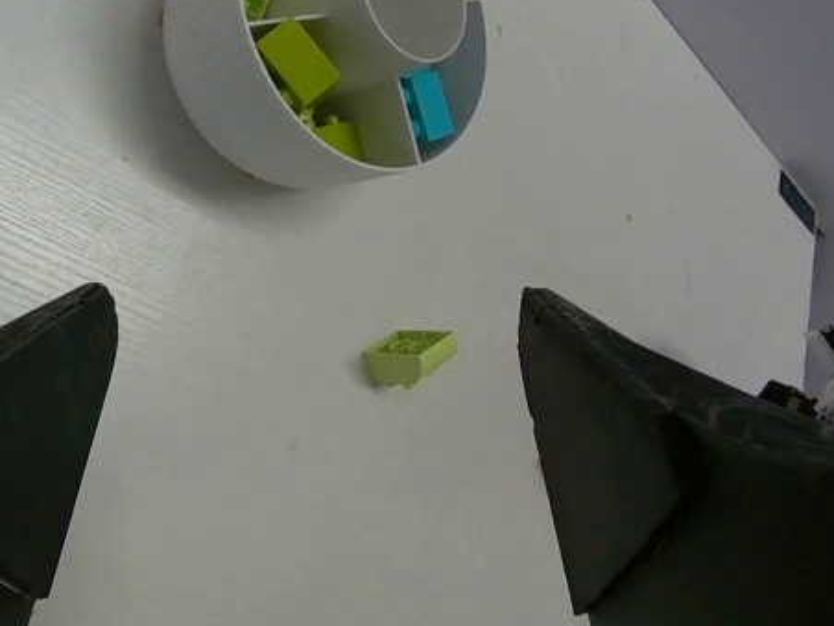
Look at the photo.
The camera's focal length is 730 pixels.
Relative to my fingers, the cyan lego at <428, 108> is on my right.
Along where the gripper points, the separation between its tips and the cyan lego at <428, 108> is 0.182 m.
